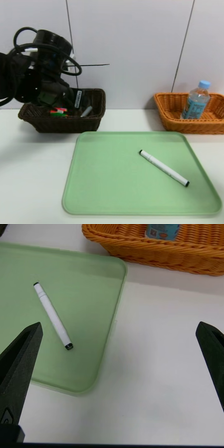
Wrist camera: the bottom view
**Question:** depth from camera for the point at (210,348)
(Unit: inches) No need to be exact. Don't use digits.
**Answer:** four inches

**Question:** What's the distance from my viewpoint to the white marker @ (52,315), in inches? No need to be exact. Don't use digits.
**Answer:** fourteen inches

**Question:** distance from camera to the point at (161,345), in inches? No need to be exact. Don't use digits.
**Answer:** thirteen inches

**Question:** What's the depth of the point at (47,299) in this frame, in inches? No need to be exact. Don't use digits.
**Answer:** fourteen inches

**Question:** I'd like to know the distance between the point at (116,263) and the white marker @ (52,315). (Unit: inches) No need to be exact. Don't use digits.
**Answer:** six inches

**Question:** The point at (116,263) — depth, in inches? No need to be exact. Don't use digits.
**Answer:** sixteen inches

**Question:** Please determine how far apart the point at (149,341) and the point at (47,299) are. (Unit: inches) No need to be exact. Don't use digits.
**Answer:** eight inches

